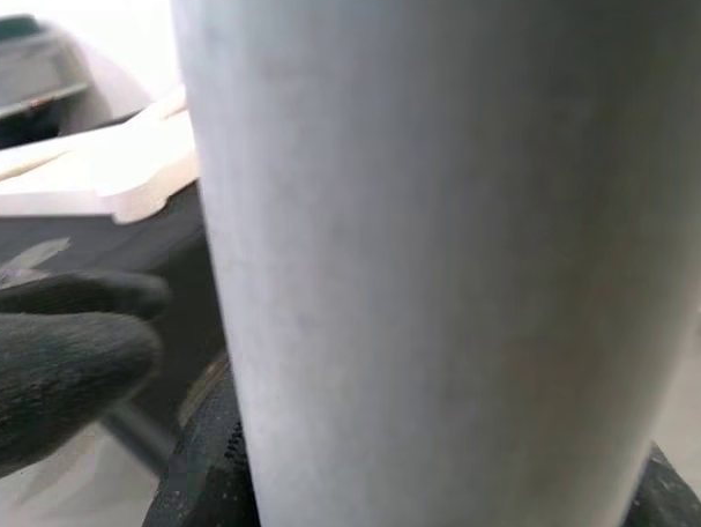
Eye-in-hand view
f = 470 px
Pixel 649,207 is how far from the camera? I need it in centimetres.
6.2
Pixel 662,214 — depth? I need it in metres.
0.063
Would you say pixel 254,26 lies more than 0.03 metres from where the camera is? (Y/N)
Y
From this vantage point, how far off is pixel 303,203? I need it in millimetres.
64
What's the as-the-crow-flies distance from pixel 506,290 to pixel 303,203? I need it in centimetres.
3.0
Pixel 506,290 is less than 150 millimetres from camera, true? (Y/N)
Y
